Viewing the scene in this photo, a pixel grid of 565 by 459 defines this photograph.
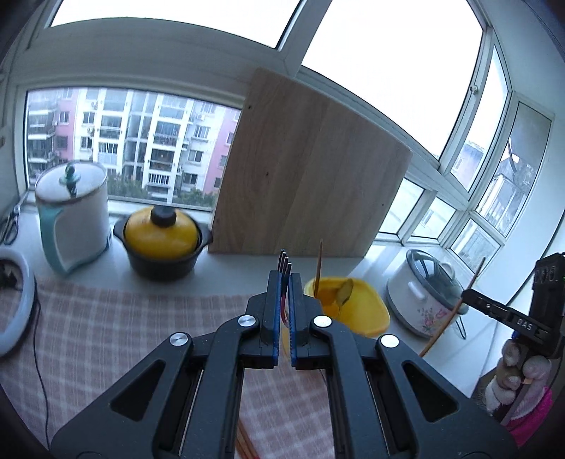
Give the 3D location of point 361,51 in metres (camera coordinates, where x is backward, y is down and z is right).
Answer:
(-0.446, -0.490, 0.224)

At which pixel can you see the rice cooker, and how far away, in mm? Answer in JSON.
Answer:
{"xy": [424, 304], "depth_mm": 436}

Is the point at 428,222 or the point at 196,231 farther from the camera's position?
the point at 428,222

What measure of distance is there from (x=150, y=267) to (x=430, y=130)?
106.3 centimetres

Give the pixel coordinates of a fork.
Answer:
(284,261)

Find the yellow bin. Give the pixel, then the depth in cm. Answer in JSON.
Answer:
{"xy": [357, 311], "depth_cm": 36.1}

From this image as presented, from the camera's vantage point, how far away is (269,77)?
13.54 inches

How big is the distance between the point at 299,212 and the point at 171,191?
0.338 metres

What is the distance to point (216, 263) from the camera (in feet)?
1.520

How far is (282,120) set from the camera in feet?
1.313

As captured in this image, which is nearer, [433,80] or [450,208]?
[433,80]

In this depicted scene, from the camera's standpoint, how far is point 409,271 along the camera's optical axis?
0.497 m

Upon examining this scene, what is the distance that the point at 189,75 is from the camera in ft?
1.012

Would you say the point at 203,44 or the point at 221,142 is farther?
the point at 221,142

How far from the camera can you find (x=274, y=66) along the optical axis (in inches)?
14.01

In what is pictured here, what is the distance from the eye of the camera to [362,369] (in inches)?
2.07

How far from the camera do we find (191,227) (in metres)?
0.394

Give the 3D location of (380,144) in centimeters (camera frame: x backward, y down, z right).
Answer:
(-52.8, -21.7, 26.9)

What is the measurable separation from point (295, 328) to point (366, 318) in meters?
0.327

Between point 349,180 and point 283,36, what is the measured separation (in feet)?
1.292
